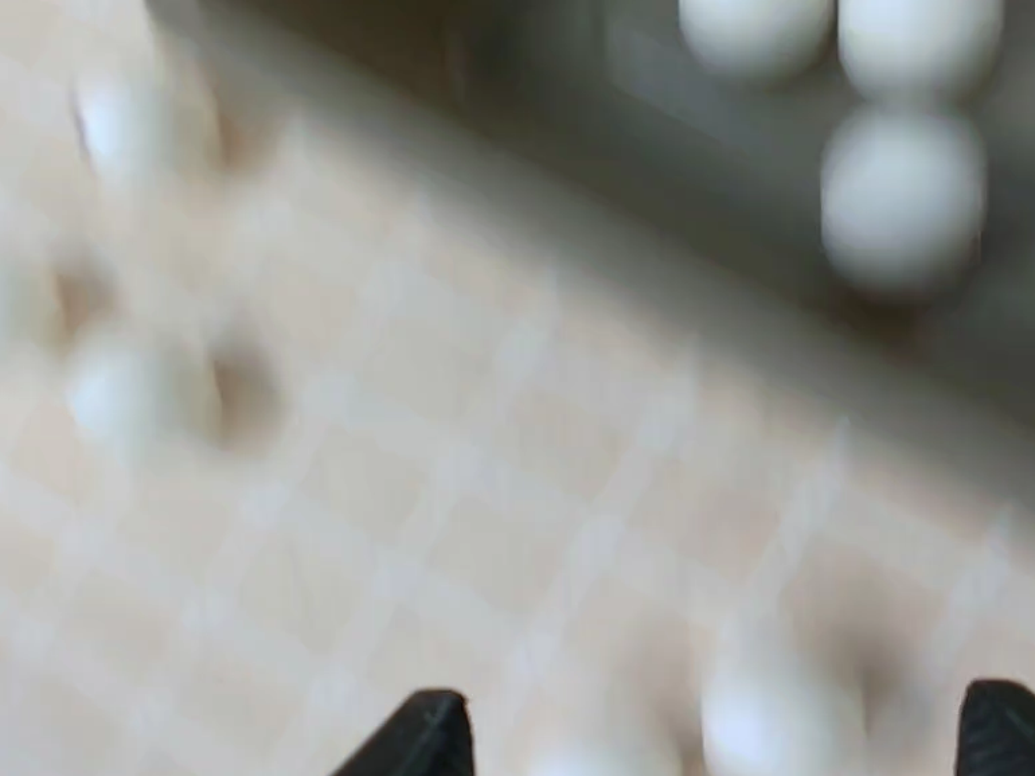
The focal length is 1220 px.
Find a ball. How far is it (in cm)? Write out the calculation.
Pixel: (902, 158)
Opposite edges: (903, 110), (903, 292)
Span in the image = 292 − 110 = 182 px
True span ≈ 4.3 cm
Distance = focal length × true span / span in the image = 1220 × 4.3 / 182 = 28.8 cm
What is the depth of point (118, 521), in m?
0.373
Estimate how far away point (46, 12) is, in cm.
39.4
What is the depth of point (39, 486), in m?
0.381
